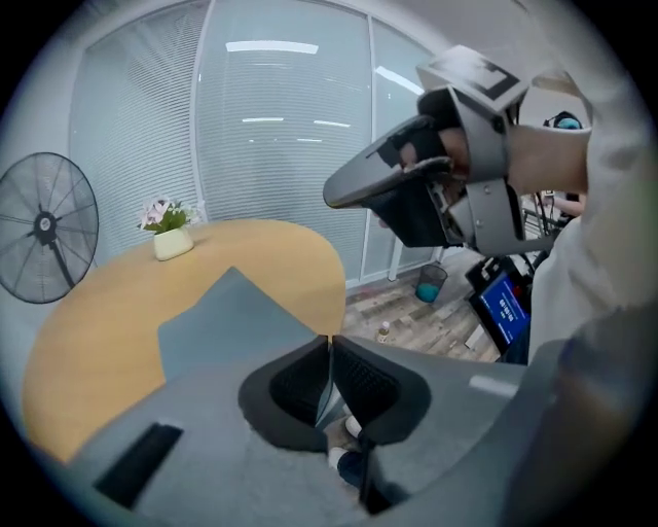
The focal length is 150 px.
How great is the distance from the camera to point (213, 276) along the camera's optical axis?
0.274 meters

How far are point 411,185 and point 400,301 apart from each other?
132.4cm

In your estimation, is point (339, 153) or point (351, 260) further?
point (351, 260)

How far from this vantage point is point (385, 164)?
0.313 ft

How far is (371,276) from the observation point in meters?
1.475

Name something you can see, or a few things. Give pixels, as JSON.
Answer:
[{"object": "table", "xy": [94, 330]}, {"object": "gray notebook", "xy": [231, 320]}, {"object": "white pot", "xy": [173, 244]}]

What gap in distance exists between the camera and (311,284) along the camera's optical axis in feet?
0.862

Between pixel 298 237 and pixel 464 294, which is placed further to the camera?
pixel 464 294

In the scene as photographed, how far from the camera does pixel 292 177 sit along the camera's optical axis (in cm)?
84.8

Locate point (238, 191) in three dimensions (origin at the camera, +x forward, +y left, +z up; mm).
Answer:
(763, 518, 389)

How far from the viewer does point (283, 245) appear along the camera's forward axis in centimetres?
41.1

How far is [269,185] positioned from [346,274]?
0.922m

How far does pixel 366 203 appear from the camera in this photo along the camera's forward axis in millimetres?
139

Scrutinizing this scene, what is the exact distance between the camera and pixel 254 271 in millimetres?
294

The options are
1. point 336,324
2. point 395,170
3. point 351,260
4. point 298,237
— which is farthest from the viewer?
point 351,260

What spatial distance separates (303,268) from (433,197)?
0.253 metres

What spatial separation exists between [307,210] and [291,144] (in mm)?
413

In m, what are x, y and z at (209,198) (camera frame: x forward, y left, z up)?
(0.708, 0.674, 0.351)
